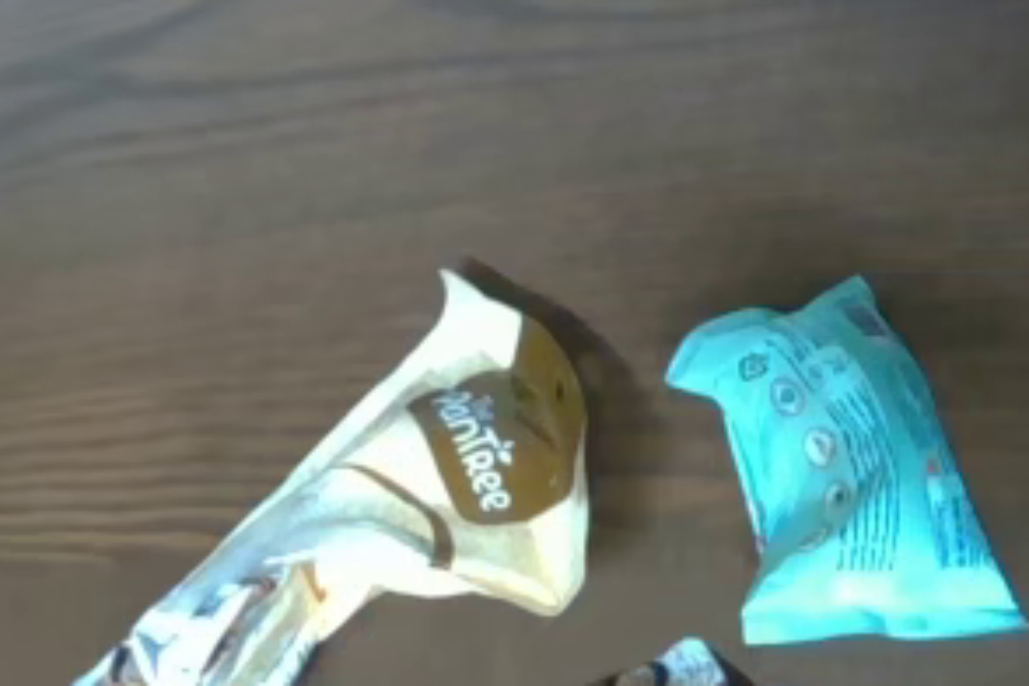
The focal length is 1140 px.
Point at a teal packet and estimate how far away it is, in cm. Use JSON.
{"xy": [876, 568], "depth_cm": 32.7}
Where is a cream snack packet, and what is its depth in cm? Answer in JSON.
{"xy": [425, 505], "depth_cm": 37.3}
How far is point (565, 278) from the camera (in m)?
0.43
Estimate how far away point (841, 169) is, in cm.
40.6
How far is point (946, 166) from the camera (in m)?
0.39
